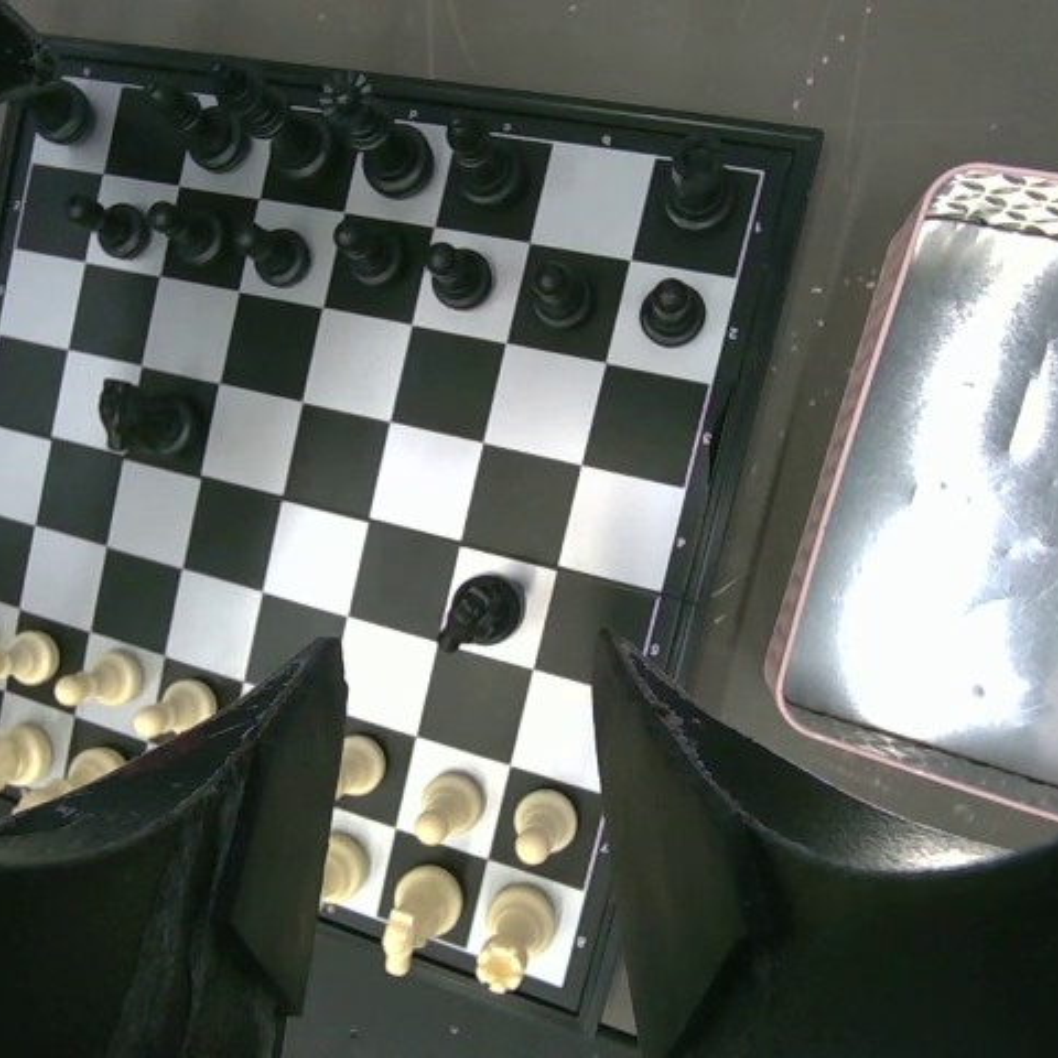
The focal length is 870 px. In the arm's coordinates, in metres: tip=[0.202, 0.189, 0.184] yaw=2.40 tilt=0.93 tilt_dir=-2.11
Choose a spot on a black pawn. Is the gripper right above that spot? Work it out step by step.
Black pawn: at (675, 314)
Spot straight below the gripper: (590, 610)
Error right in the picture ≈ 0.030 m
Error up in the picture ≈ 0.091 m
Picture right, in the arm's axes = (cos(yaw), sin(yaw)) = (cos(2.40), sin(2.40)) = (-0.737, 0.675)
Picture up, in the arm's axes = (-sin(yaw), cos(yaw)) = (-0.675, -0.737)
Move = error right * picture right + error up * picture up = 0.030 * (-0.737, 0.675) + 0.091 * (-0.675, -0.737) = (-0.084, -0.047) m
New position = tip + move = (0.202, 0.189) + (-0.084, -0.047) = (0.118, 0.142) m
Distance to move = sqrt((-0.084)^2 + (-0.047)^2) = 0.096 m
Lined up (within 0.02 m)? 0.096 >= 0.02, so no
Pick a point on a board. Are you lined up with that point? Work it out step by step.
Board: at (400, 446)
Spot straight below the gripper: (590, 610)
Error right in the picture ≈ -0.068 m
Error up in the picture ≈ 0.057 m
Picture right, in the arm's axes = (cos(yaw), sin(yaw)) = (cos(2.40), sin(2.40)) = (-0.737, 0.675)
Picture up, in the arm's axes = (-sin(yaw), cos(yaw)) = (-0.675, -0.737)
Move = error right * picture right + error up * picture up = -0.068 * (-0.737, 0.675) + 0.057 * (-0.675, -0.737) = (0.012, -0.088) m
New position = tip + move = (0.202, 0.189) + (0.012, -0.088) = (0.214, 0.101) m
Distance to move = sqrt(0.012^2 + (-0.088)^2) = 0.089 m
Lined up (within 0.02 m)? 0.089 >= 0.02, so no
